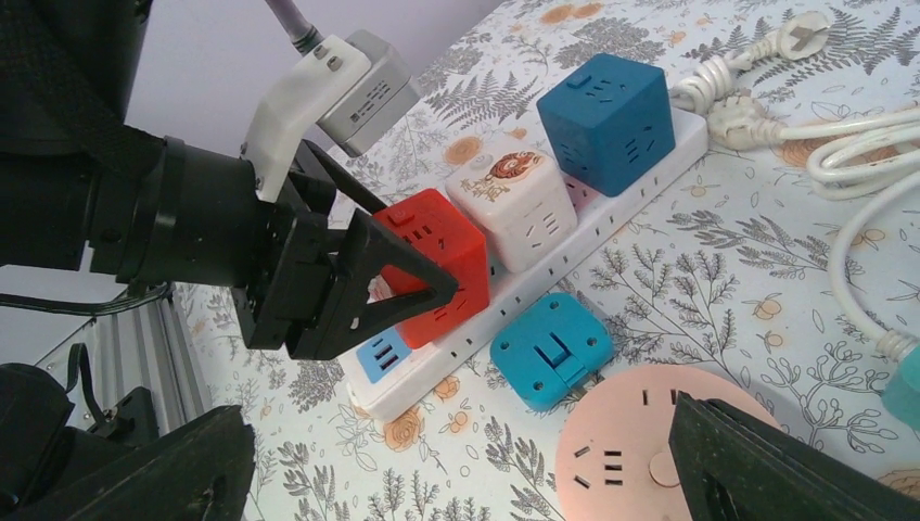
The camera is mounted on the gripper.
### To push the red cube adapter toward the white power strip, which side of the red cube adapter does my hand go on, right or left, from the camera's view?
Left.

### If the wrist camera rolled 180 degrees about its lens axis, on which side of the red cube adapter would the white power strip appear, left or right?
Left.

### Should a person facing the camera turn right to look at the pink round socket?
No.

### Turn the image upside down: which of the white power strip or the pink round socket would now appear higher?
The pink round socket.

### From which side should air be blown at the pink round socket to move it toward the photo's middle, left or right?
Right.

